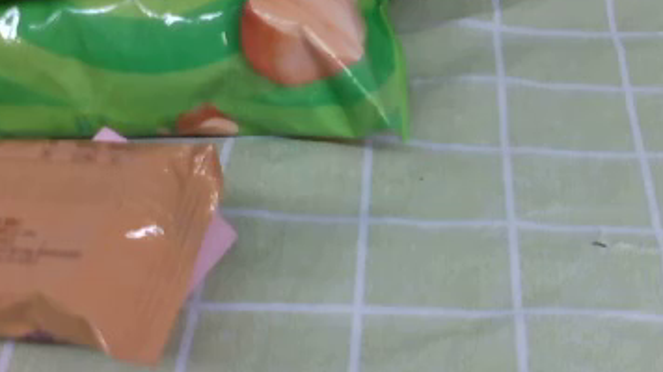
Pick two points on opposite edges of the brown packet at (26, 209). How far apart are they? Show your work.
Physical span: about 5.4 cm
Opposite edges: (23, 335), (29, 142)
Apparent span = sqrt((29 - 23)^2 + (335 - 142)^2) = 193 px
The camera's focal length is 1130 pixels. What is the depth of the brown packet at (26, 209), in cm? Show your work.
Distance from the camera = focal length * physical span / apparent span = 1130 * 5.4 / 193 = 31.6 cm
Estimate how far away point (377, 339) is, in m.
0.326
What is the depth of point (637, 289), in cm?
34.7
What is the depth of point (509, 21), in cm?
46.0
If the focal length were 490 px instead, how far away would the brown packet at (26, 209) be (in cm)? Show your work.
Distance from the camera = focal length * physical span / apparent span = 490 * 5.4 / 193 = 13.7 cm
